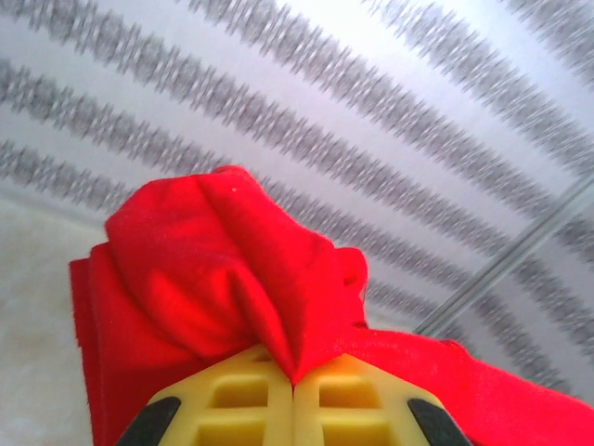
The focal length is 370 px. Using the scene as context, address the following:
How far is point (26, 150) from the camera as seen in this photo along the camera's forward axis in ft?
2.00

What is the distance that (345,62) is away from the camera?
0.61m

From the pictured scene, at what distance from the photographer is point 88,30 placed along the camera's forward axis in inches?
20.68

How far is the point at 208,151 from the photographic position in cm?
66.6

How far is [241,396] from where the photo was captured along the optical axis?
0.07 metres

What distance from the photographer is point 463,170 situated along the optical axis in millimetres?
780

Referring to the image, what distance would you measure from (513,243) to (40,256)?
1040 mm

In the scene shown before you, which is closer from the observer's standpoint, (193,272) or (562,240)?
(193,272)

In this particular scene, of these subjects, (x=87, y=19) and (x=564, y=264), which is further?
(x=564, y=264)

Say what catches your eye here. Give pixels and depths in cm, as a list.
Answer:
- t-shirt (213,269): 8.7 cm

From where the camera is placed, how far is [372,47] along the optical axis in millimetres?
606

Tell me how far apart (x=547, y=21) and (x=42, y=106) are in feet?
2.81

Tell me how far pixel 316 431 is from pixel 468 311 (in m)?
1.08

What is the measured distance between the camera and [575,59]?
0.67 metres

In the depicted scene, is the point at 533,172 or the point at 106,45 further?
the point at 533,172

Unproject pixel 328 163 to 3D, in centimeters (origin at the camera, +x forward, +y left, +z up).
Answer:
(72.2, -7.3, 12.2)

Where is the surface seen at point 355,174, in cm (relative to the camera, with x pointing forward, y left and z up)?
(74.6, -13.3, 10.6)

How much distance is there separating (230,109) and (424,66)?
0.35 meters
